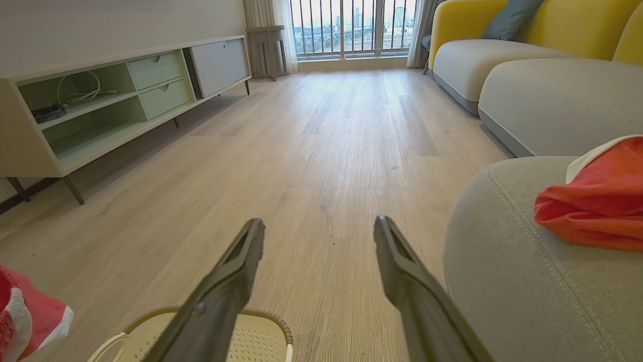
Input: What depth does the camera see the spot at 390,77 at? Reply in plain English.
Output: Estimated at 3.07 meters.
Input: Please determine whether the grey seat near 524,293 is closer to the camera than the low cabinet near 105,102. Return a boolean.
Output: true
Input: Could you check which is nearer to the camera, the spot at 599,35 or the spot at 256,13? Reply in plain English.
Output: The closer one is the spot at 599,35.
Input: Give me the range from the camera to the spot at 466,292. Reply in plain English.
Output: Roughly 0.45 meters.
